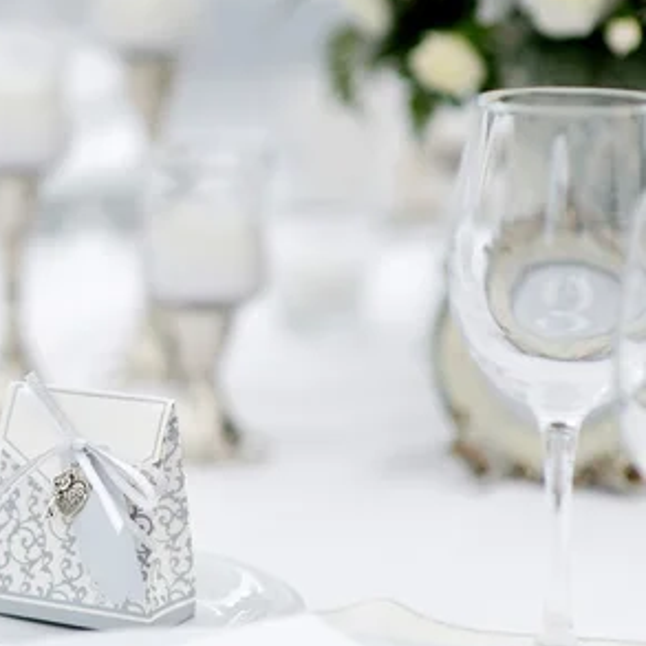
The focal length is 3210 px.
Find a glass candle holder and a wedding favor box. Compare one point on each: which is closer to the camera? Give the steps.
Glass candle holder: at (201, 281), depth ≈ 141.4 cm
Wedding favor box: at (91, 510), depth ≈ 111.1 cm
Comparison: 111.1 < 141.4
Answer: wedding favor box
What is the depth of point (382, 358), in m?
1.60
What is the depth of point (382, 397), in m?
1.51
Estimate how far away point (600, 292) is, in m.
1.09
